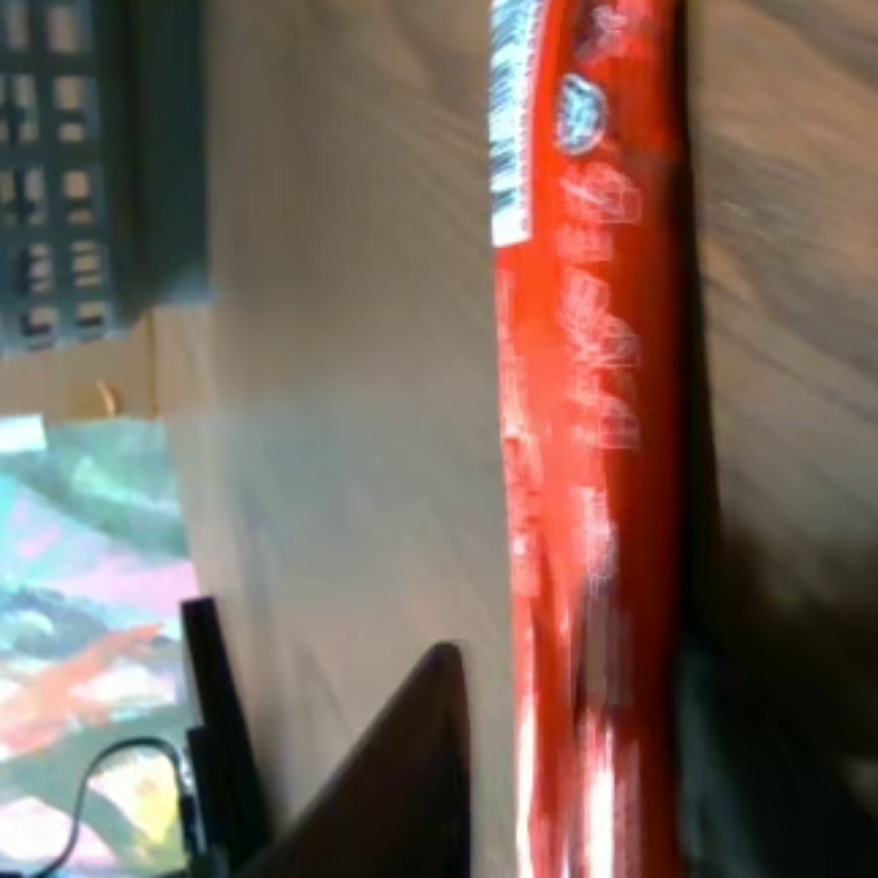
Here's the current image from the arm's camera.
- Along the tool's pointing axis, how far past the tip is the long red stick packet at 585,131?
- 1.8 centimeters
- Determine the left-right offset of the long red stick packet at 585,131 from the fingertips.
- right by 0.3 centimeters
